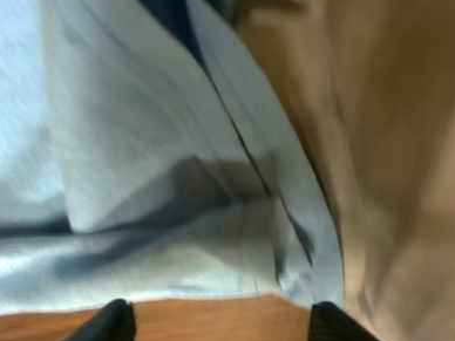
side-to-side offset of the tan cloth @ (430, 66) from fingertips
right by 4.3 centimetres

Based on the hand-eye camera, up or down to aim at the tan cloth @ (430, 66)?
up

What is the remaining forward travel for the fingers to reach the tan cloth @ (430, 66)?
around 0.9 centimetres

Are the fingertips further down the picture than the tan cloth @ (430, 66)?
yes

